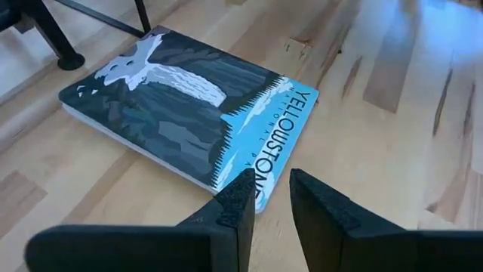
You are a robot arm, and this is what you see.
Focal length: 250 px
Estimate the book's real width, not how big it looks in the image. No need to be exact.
Around 0.21 m
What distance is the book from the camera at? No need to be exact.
Around 0.24 m
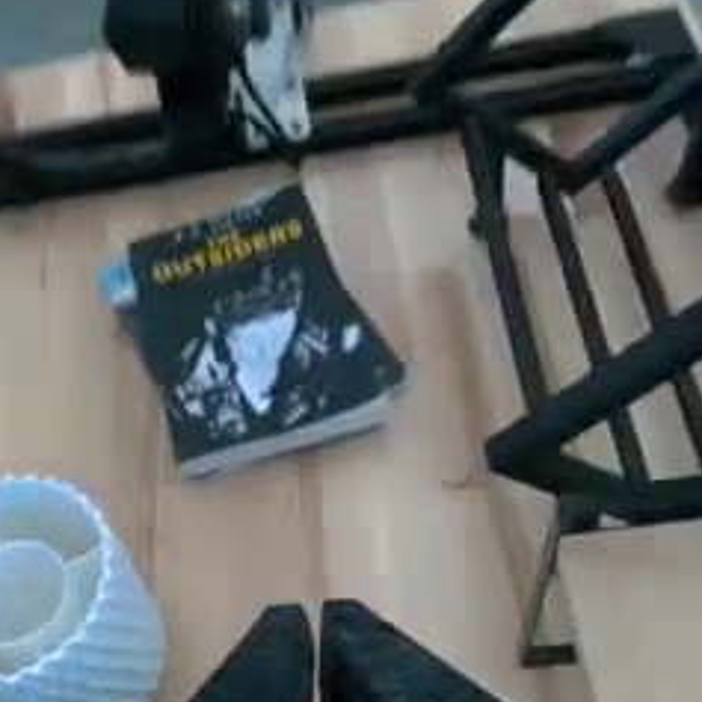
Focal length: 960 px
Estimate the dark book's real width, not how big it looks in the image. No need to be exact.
Around 0.15 m
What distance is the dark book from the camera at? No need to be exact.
Around 0.64 m
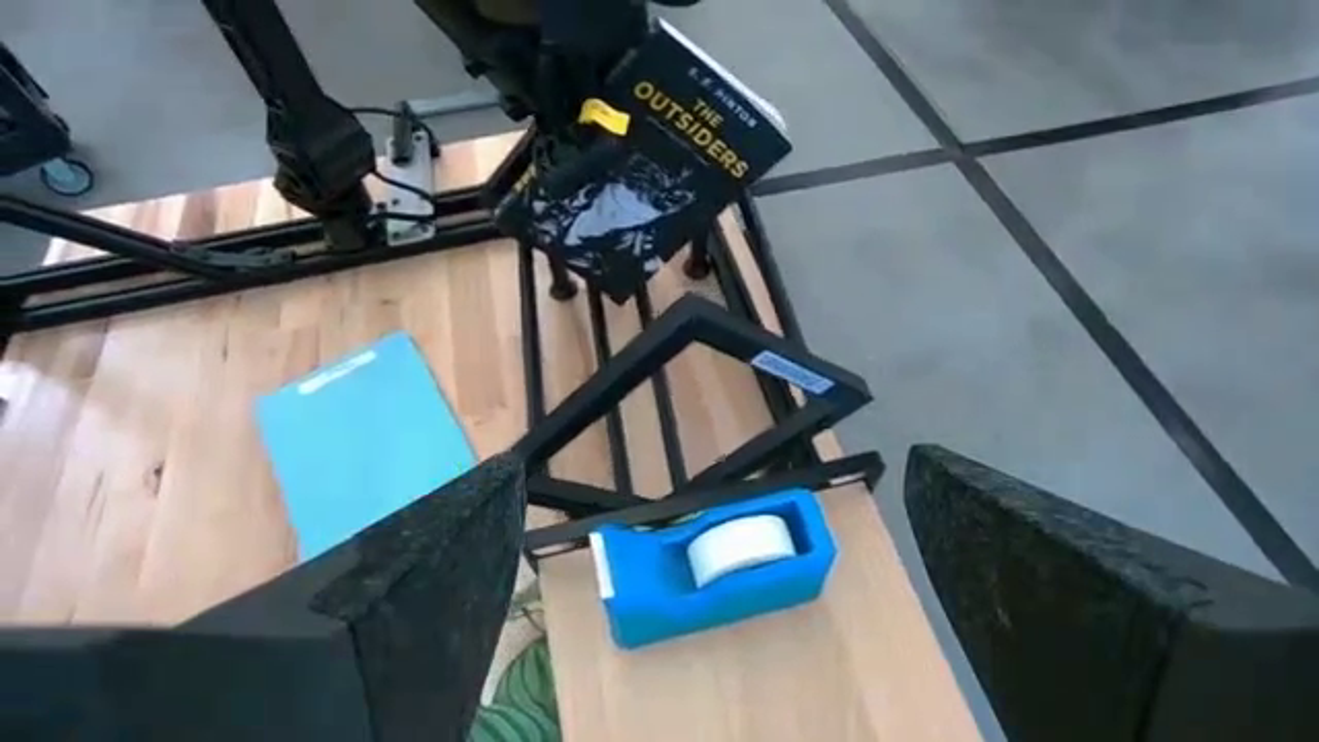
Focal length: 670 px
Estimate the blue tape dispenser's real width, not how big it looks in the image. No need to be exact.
Around 0.06 m
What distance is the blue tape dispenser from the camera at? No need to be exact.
Around 0.35 m
